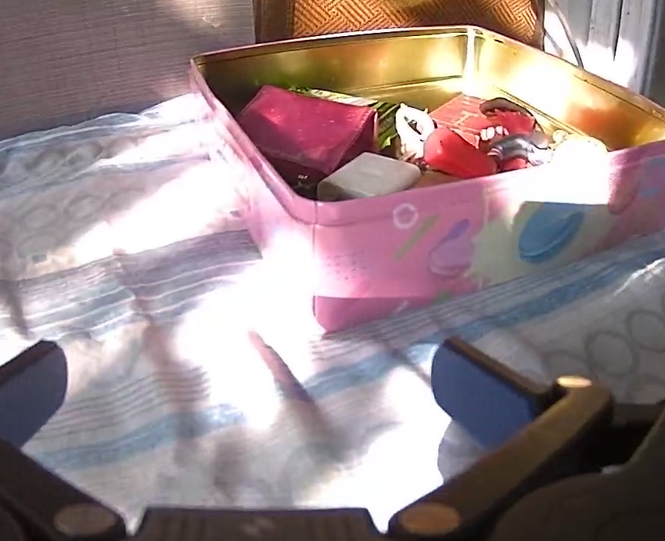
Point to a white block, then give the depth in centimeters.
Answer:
[367,178], 36.2 centimeters

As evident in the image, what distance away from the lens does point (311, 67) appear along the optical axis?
0.529 m

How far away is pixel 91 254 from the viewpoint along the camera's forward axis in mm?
341

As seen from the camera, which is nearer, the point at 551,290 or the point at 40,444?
the point at 40,444

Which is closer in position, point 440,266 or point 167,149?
point 440,266

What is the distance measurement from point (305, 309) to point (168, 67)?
0.311 meters

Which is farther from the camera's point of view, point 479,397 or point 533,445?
point 479,397

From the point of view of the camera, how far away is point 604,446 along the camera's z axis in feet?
0.296

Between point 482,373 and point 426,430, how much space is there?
127mm

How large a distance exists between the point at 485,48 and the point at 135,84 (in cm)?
35.8

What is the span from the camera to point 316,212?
0.844 ft

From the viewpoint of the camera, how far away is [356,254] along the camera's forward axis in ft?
0.890

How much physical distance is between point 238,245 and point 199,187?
86 millimetres

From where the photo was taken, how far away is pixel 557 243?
1.065ft

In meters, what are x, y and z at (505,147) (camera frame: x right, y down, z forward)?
(0.122, -0.083, 0.389)

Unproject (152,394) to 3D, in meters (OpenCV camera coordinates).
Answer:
(-0.079, 0.057, 0.248)

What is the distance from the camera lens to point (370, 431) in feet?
0.781

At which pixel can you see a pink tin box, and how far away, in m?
(494, 240), 0.301 m

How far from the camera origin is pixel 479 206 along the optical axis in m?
0.282

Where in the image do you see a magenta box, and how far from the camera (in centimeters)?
[307, 131], 40.3 centimeters
